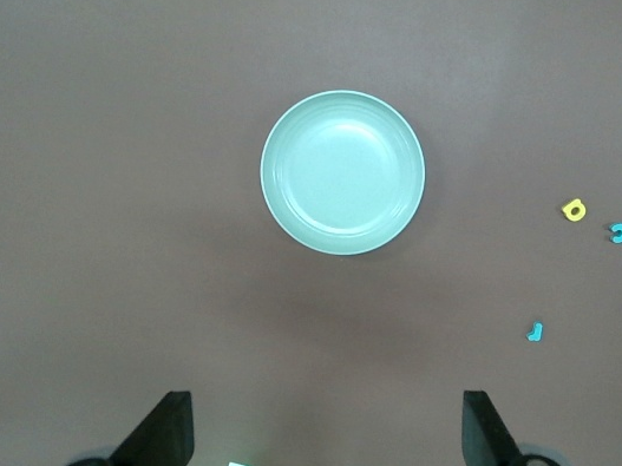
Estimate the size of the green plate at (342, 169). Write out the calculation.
Real size ≈ 19.6 cm
Edge pixels: (342, 91), (342, 254)
Apparent size = 254 − 91 = 163 px
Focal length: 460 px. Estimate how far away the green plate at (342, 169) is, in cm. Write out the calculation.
Distance from the camera = focal length × real size / apparent size = 460 × 19.6 / 163 = 55.3 cm
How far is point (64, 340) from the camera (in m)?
0.634
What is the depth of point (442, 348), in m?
0.619
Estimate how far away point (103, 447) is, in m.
0.667
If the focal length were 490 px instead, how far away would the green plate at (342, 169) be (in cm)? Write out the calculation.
Distance from the camera = focal length × real size / apparent size = 490 × 19.6 / 163 = 58.9 cm
